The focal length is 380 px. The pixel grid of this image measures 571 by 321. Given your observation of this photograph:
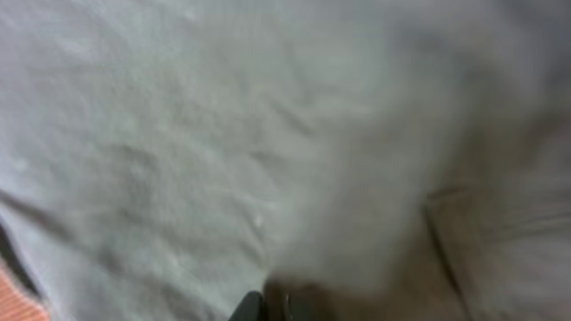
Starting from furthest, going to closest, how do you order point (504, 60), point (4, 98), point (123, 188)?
point (4, 98)
point (123, 188)
point (504, 60)

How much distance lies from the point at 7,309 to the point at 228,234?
0.19 metres

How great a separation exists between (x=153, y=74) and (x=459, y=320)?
0.659 feet

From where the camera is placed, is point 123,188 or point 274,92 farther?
point 123,188

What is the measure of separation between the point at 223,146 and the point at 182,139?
2.6cm

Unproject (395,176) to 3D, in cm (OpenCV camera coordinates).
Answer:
(5.1, 0.8, 18.1)

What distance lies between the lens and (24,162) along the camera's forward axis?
0.822ft

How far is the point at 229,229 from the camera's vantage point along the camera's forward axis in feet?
0.67

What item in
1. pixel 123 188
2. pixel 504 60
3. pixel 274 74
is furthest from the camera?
pixel 123 188

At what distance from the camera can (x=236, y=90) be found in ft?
0.67

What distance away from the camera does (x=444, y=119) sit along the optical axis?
17.4cm

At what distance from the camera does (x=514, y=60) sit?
6.43 inches

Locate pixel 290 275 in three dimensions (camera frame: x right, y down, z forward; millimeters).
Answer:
(3, 57, 187)

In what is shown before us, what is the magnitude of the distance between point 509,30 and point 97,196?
23.4 cm

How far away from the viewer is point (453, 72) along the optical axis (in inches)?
6.76

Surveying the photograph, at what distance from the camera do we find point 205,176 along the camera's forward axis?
209 millimetres

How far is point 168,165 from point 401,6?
14.5 cm

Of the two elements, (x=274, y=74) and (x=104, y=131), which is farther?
(x=104, y=131)

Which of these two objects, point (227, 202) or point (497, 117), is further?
point (227, 202)

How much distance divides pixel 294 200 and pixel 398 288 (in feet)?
0.21

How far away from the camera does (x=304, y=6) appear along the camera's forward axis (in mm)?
189

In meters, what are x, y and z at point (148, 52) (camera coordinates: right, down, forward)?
(-0.080, -0.062, 0.220)

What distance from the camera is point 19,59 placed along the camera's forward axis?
250 mm
